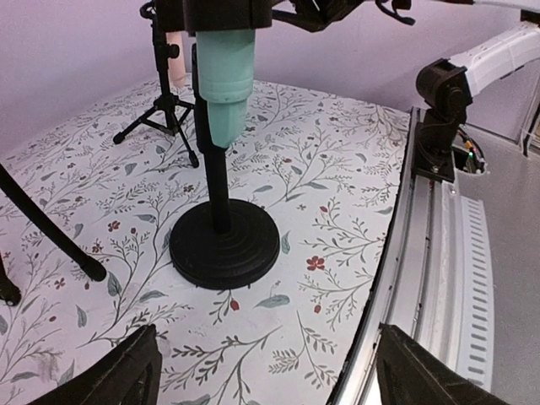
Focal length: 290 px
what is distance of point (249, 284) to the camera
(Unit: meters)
0.247
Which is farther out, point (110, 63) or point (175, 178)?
point (110, 63)
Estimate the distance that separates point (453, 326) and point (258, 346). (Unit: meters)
0.173
